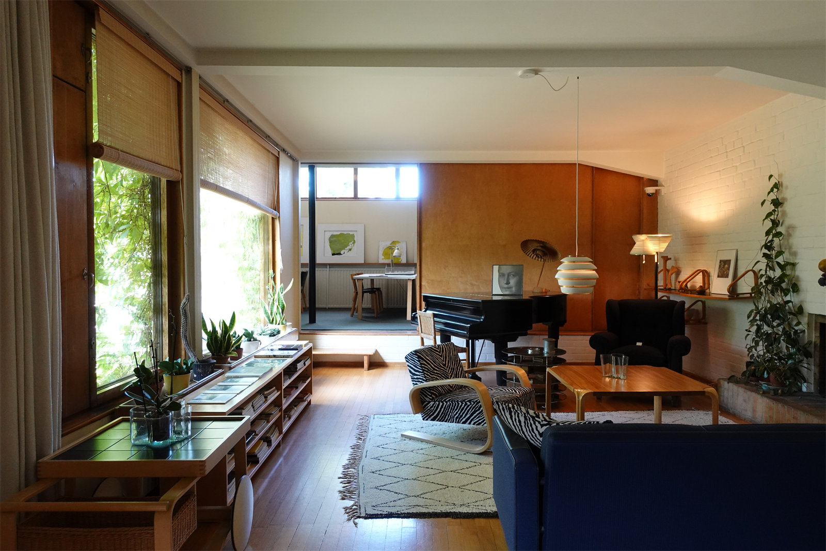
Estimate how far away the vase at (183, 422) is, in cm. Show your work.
Endpoints: (182, 399), (181, 440)
Actual size ~ 19.1 cm
Size in pixels = sqrt((182 - 181)**2 + (440 - 399)**2) = 41 px
Focal length ~ 550 px
Distance = focal length * actual size / size in pixels = 550 * 19.1 / 41 = 256.2 cm
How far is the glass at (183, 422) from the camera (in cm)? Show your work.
Endpoints: (181, 400), (181, 439)
Actual size ~ 18.5 cm
Size in pixels = 439 - 400 = 39 px
Distance = focal length * actual size / size in pixels = 550 * 18.5 / 39 = 260.9 cm
